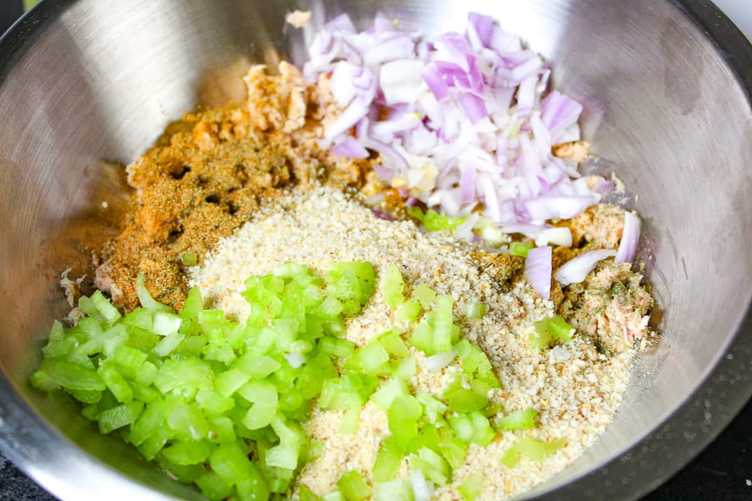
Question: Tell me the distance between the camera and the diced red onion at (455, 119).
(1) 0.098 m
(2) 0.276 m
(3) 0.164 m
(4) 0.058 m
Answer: (2)

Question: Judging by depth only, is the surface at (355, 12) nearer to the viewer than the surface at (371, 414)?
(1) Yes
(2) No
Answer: (2)

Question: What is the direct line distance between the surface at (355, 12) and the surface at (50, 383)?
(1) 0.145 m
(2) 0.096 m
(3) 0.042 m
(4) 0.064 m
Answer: (1)

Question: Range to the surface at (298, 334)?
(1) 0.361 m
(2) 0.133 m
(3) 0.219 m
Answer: (3)

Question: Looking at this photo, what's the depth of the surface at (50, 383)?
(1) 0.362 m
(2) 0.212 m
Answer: (2)

